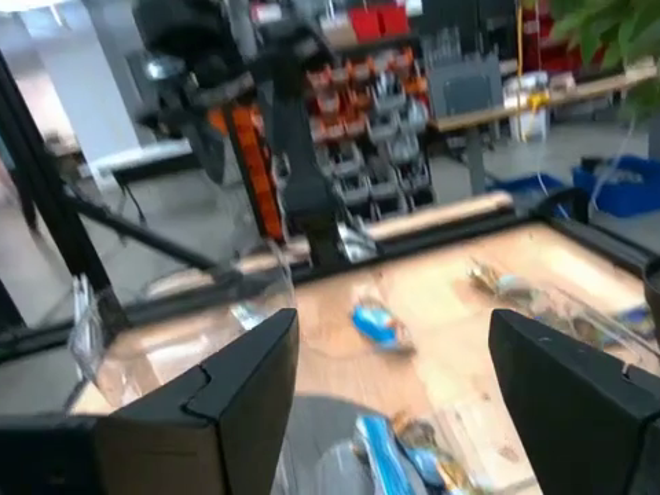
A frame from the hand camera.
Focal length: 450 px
Which of the two, the spot at pixel (657, 134) or the spot at pixel (114, 73), is further from the camera? Reply in plain English.

Of the spot at pixel (657, 134) and the spot at pixel (114, 73), the one sitting further away is the spot at pixel (114, 73).

From the spot at pixel (114, 73), how far is the spot at pixel (641, 176)? Reply in plain English.

The distance from the spot at pixel (114, 73) to the spot at pixel (641, 176) is 4.87 m.

depth of the spot at pixel (74, 98) relative to the spot at pixel (25, 303), how much more
Reply in plain English.

The spot at pixel (74, 98) is farther from the camera than the spot at pixel (25, 303) by 1.41 m.

how far is it the spot at pixel (293, 424) to the spot at pixel (657, 134)
Reply in plain English.

The actual distance between the spot at pixel (293, 424) and the spot at pixel (657, 134) is close to 3.22 m.

Looking at this photo, is the spot at pixel (641, 176) or the spot at pixel (293, 424) farther from where the picture was taken? Reply in plain English.

Out of the spot at pixel (641, 176) and the spot at pixel (293, 424), the one further from the camera is the spot at pixel (641, 176).

